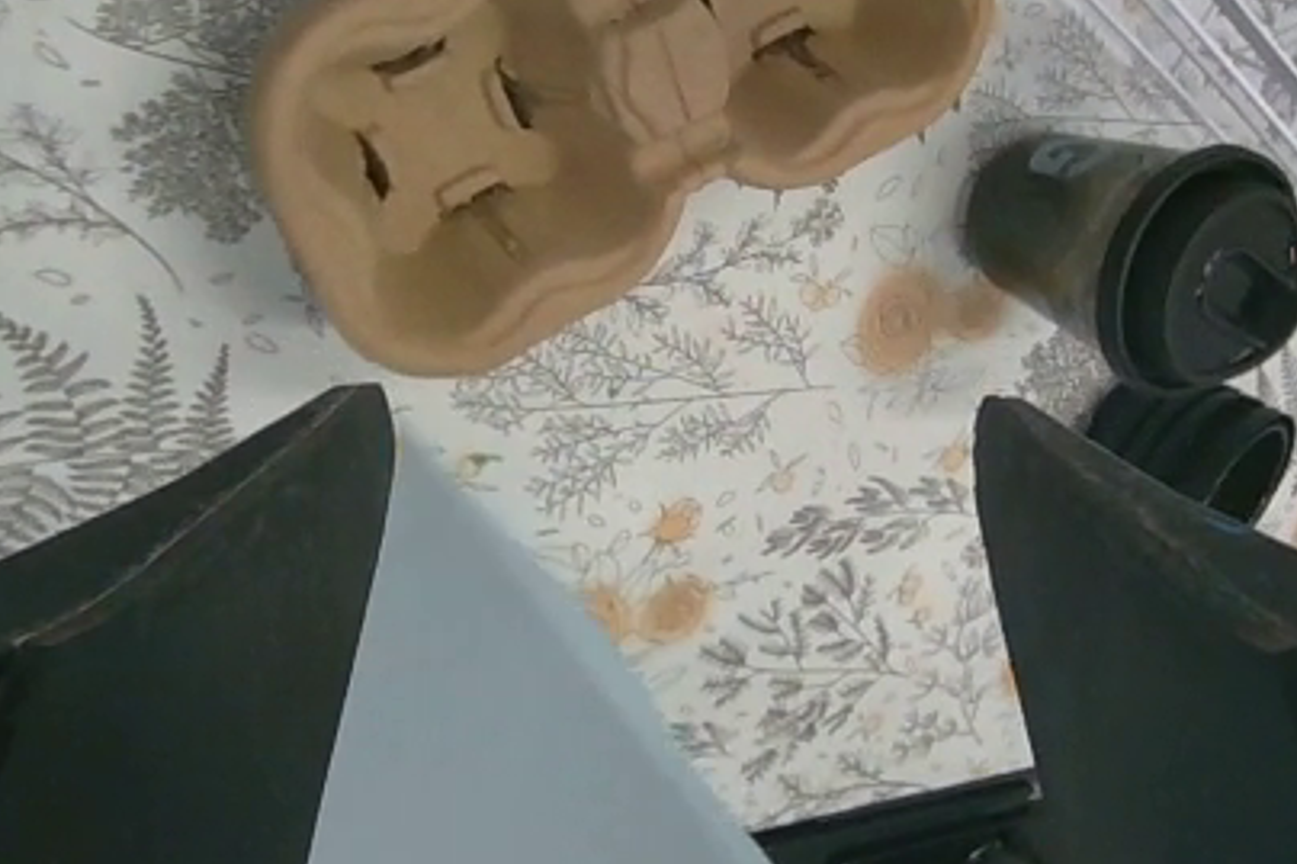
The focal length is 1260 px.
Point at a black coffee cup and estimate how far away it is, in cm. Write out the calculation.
Pixel: (1157, 252)
Edge pixels: (1131, 385), (1145, 144)
Span in pixels = √((1145 - 1131)² + (385 - 144)²) = 241 px
True span ≈ 8.3 cm
Distance = focal length × true span / span in pixels = 1260 × 8.3 / 241 = 43.4 cm
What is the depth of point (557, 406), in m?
0.431
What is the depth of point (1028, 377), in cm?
54.7
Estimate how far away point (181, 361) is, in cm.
36.2
